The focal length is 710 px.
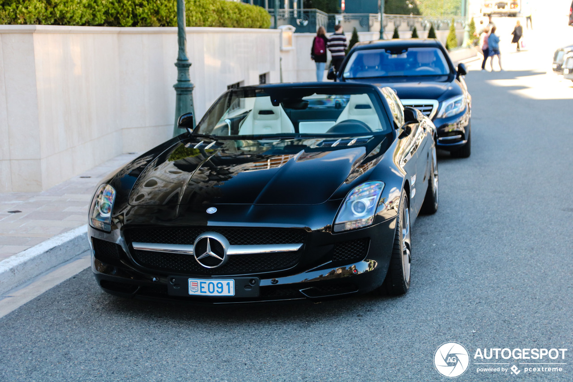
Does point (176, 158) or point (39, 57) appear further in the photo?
point (39, 57)

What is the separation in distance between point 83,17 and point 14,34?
6.28 ft

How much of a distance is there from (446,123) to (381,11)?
26.1 metres

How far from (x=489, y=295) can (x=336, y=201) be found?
1258mm

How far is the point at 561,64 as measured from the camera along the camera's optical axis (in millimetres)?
20969

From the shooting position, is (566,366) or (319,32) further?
(319,32)

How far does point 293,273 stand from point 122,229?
3.48 feet

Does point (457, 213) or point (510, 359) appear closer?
point (510, 359)

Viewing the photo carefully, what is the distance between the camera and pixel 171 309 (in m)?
4.50

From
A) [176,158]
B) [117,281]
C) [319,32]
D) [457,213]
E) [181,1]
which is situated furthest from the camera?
[319,32]

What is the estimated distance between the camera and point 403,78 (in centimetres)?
1107

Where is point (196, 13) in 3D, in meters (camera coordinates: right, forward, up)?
(-1.63, 12.88, 3.22)

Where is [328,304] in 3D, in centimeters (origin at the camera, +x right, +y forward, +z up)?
(27, 452, -72)

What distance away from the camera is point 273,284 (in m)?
4.03

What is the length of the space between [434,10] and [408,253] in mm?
71484

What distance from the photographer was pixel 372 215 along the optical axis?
416 centimetres

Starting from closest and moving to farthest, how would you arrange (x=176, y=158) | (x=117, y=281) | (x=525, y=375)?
1. (x=525, y=375)
2. (x=117, y=281)
3. (x=176, y=158)

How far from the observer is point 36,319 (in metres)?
4.39

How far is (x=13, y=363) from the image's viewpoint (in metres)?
3.74

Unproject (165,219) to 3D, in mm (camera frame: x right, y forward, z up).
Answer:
(-698, 4109, -166)

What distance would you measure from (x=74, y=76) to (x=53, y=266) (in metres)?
3.96

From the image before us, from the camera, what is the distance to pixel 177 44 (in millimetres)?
11180

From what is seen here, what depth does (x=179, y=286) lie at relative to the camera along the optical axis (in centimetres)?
406
